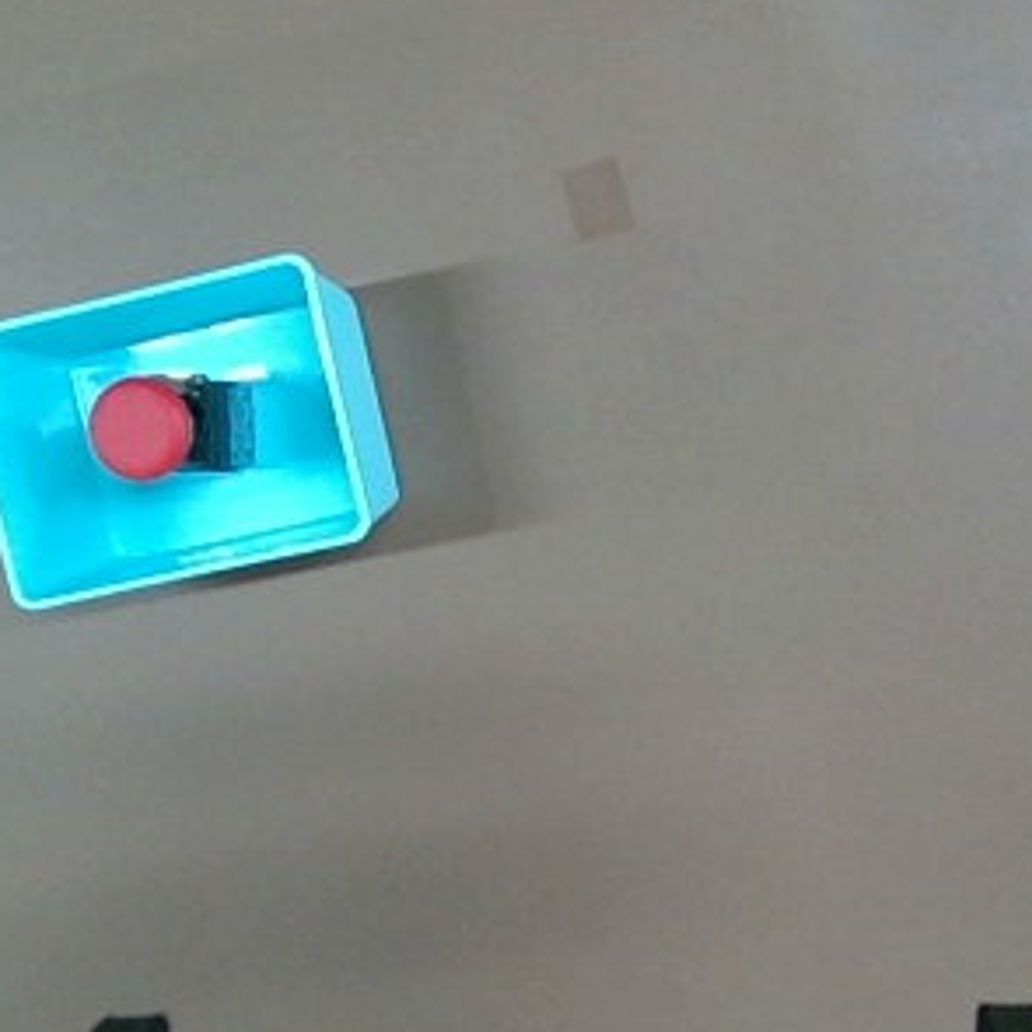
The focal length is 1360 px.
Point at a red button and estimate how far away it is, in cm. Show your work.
Position in the image: (141, 418)
Opposite edges: (139, 379), (139, 481)
Size in the image = 481 - 379 = 102 px
Actual size: about 3.7 cm
Depth = focal length * actual size / size in the image = 1360 * 3.7 / 102 = 49.3 cm
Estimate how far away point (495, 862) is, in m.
0.585
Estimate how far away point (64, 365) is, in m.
0.562
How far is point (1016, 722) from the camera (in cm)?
56.3
